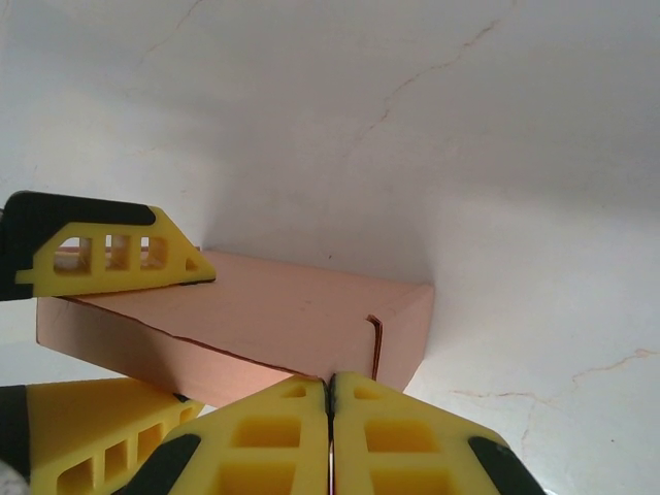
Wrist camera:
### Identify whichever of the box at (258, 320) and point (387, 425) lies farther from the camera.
box at (258, 320)

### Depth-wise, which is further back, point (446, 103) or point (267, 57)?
point (267, 57)

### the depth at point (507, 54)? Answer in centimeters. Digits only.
19.5

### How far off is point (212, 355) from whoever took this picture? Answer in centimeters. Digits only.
9.8

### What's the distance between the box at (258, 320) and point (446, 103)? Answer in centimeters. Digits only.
15.3

